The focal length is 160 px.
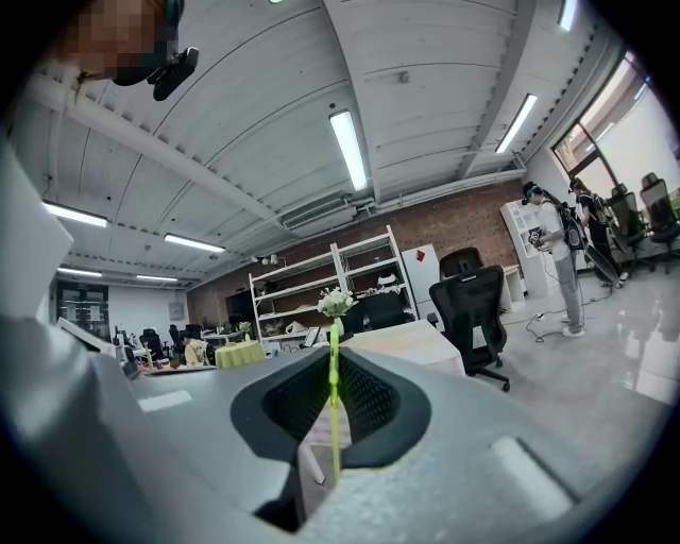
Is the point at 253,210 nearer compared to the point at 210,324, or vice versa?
the point at 253,210

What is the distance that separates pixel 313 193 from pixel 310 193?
0.057m

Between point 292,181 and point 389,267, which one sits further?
point 389,267

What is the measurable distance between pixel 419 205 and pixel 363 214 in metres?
1.194

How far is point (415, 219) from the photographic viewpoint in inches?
118.42

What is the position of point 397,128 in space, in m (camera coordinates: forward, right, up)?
(1.597, 0.791, 1.799)

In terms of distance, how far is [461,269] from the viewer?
850 mm

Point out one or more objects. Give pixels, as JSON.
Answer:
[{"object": "thin yellow-green star stick", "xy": [334, 425]}]

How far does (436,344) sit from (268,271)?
11.575 ft

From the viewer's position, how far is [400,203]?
2.854m

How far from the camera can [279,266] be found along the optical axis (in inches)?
128.52

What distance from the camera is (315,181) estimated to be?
7.695 feet

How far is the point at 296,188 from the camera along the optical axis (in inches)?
94.66

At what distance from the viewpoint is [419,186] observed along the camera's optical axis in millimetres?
3022

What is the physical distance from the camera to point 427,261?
230.4 cm

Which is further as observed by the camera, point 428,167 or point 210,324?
point 210,324

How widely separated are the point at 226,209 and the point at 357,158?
7.364 feet

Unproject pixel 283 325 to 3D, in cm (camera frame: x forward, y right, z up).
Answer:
(306.9, -107.9, -117.3)
